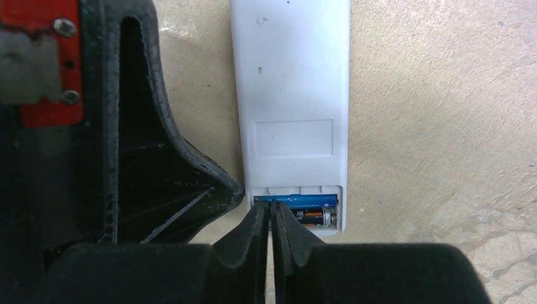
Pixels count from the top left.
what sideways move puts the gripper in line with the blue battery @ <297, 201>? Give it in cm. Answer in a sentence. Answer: The lateral move that lines the hand up with the blue battery @ <297, 201> is 1.5 centimetres to the right.
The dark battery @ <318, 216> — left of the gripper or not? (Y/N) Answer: N
